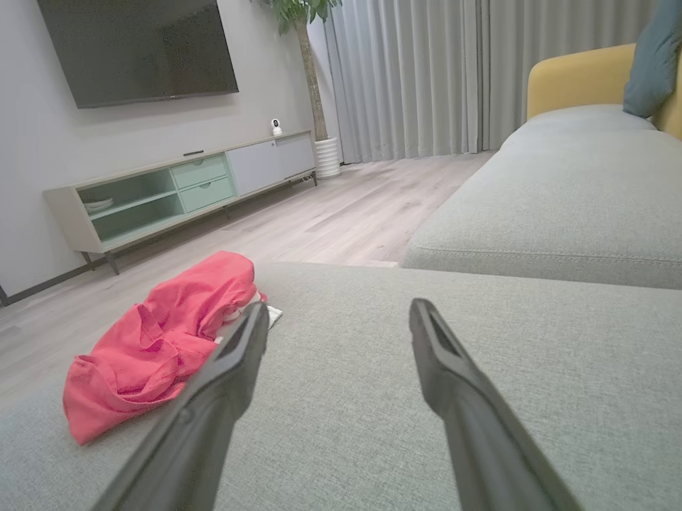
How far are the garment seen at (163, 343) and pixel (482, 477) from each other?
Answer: around 0.34 meters
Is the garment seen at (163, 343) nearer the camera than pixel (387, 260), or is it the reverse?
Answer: the garment seen at (163, 343)
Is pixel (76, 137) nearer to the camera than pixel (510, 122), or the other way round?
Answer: pixel (76, 137)
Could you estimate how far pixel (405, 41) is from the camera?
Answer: around 3.61 meters
